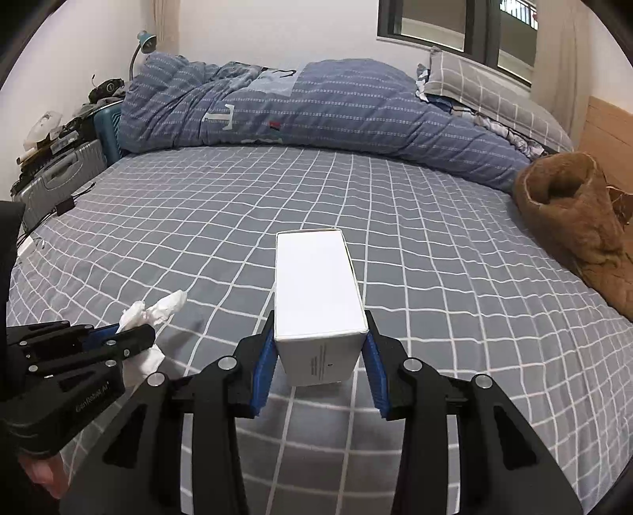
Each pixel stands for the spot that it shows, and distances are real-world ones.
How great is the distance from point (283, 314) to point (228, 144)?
2.641ft

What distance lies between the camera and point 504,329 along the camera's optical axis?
22.6 cm

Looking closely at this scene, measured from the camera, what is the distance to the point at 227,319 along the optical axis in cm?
22.9

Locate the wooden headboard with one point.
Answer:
(609,134)

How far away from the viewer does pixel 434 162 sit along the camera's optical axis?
0.62 meters

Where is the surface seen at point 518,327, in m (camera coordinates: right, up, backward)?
(0.249, -0.087, -0.226)

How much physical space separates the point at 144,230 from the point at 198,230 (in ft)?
0.38

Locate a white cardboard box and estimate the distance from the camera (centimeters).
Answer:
(316, 285), 11.2 centimeters

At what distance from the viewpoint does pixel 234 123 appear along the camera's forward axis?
63.4cm

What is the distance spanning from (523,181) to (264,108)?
2.345 ft

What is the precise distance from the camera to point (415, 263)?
1.037 feet

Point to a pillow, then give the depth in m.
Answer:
(494, 94), 0.508 m

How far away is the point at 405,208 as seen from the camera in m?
0.44

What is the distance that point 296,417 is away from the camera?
6.37 inches

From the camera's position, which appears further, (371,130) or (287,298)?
(371,130)

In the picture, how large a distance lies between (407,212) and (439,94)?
1.594ft

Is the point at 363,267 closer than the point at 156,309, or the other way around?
the point at 156,309

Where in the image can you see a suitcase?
(59, 174)

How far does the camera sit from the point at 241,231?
0.35 m

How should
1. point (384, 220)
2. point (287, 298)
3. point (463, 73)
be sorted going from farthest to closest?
1. point (463, 73)
2. point (384, 220)
3. point (287, 298)

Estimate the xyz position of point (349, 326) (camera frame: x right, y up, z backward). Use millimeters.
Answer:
(11, -27, -95)
